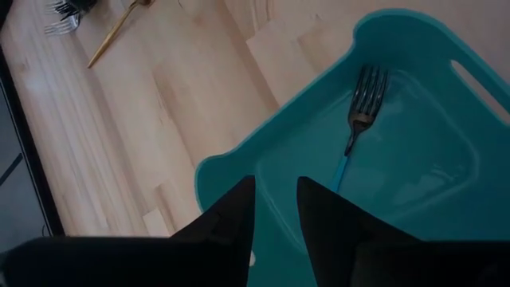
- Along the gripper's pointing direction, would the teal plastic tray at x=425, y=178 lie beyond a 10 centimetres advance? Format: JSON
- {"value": false}
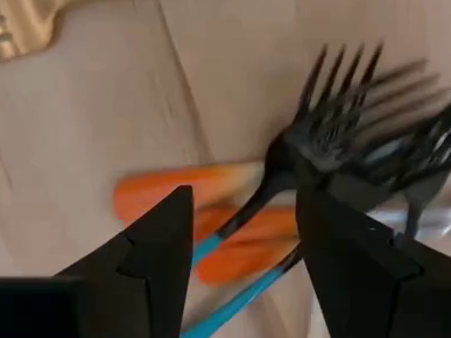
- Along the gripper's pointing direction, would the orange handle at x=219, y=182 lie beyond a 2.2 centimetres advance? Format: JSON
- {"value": true}
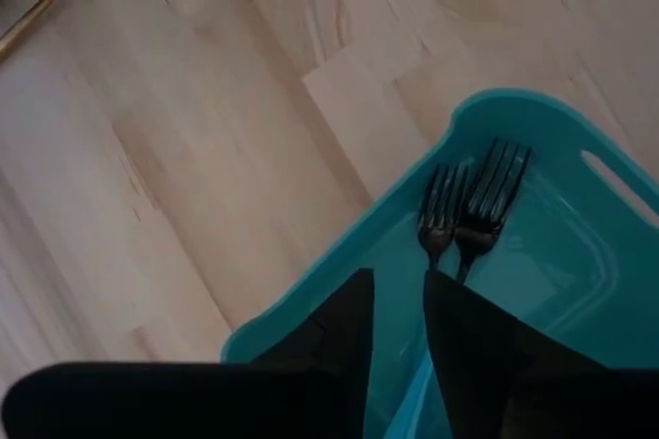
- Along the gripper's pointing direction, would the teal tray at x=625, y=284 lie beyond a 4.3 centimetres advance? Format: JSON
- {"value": true}
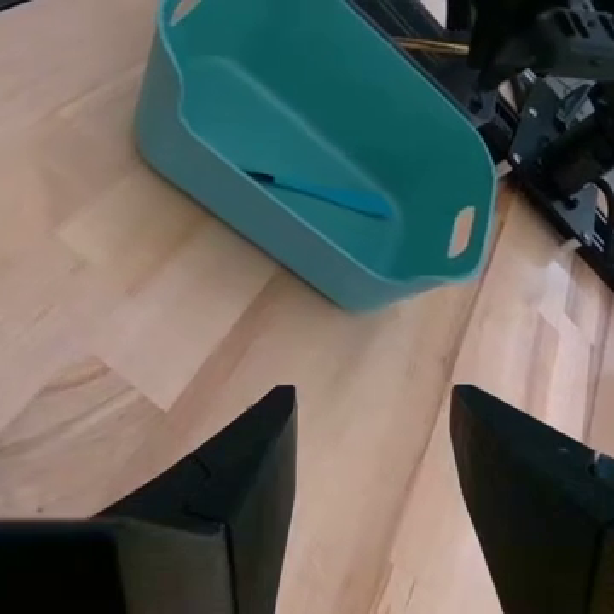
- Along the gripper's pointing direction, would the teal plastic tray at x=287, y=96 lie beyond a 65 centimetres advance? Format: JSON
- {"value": false}
